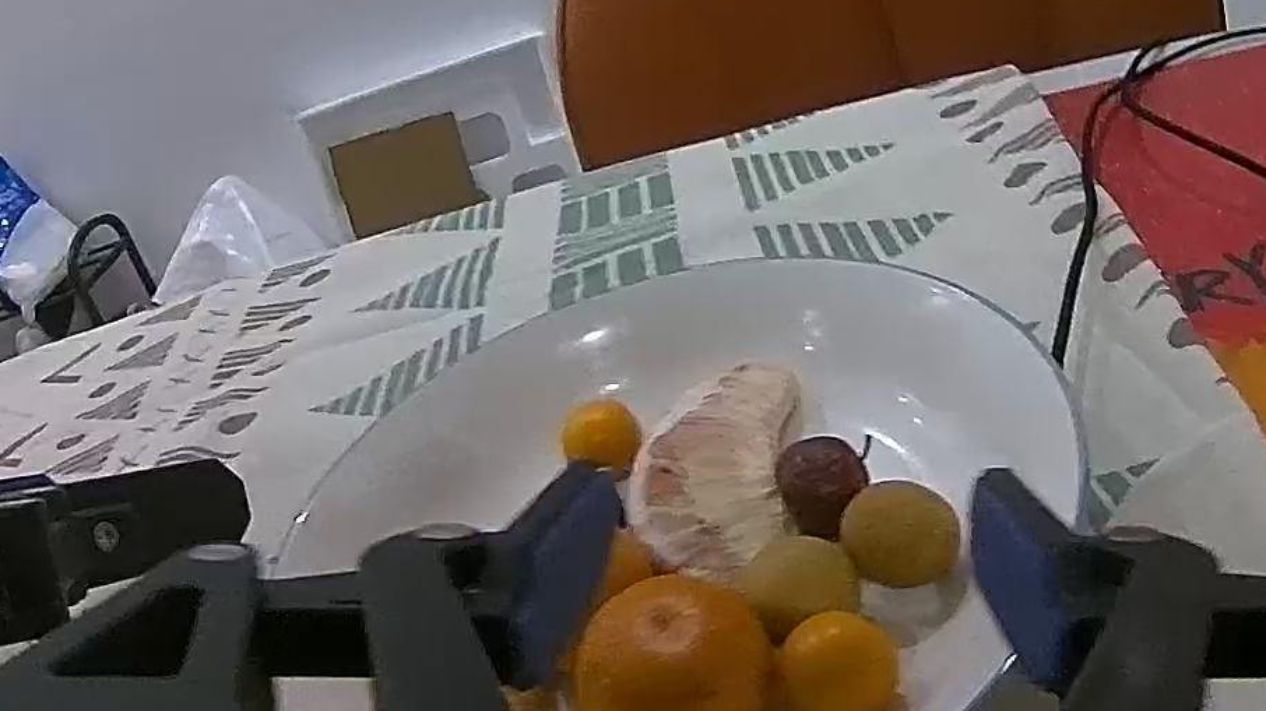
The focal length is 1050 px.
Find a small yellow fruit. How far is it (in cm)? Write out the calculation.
Position in the image: (900, 534)
Edges: (899, 481), (899, 587)
Size in the image = 587 - 481 = 106 px
True size ~ 2.4 cm
Depth = focal length * true size / size in the image = 1050 * 2.4 / 106 = 23.8 cm
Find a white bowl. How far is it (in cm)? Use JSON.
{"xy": [900, 358], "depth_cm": 28.3}
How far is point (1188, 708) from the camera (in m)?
0.064
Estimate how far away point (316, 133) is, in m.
1.671
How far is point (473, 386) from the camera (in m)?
0.307
